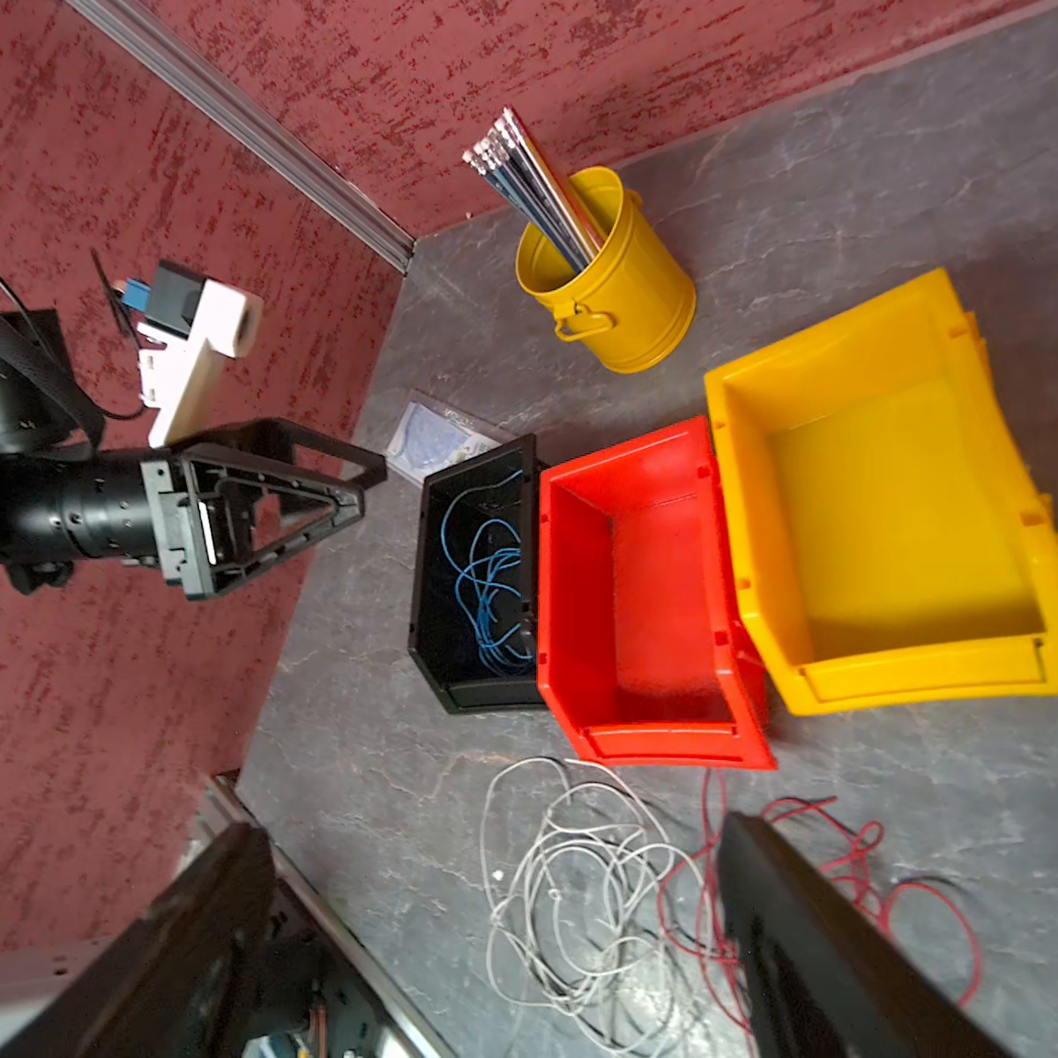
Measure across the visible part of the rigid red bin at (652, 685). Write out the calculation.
Real span ≈ 12.2 cm
Edges: (539, 638), (733, 593)
Span in pixels = √((733 − 539)² + (638 − 593)²) = 199 px
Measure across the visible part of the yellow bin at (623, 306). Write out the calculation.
Real span ≈ 9.0 cm
Edges: (553, 315), (658, 239)
Span in pixels = √((658 − 553)² + (315 − 239)²) = 130 px
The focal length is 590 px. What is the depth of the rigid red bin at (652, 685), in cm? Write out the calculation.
Distance = focal length × real span ÷ span in pixels = 590 × 12.2 ÷ 199 = 36.2 cm
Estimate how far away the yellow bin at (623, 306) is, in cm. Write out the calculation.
Distance = focal length × real span ÷ span in pixels = 590 × 9.0 ÷ 130 = 40.8 cm
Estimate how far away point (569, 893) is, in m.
0.399
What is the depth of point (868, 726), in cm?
31.6
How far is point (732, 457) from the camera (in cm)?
32.9
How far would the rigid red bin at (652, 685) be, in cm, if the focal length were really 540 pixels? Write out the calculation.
Distance = focal length × real span ÷ span in pixels = 540 × 12.2 ÷ 199 = 33.1 cm
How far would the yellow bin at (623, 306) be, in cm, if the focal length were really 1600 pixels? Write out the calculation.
Distance = focal length × real span ÷ span in pixels = 1600 × 9.0 ÷ 130 = 110.8 cm
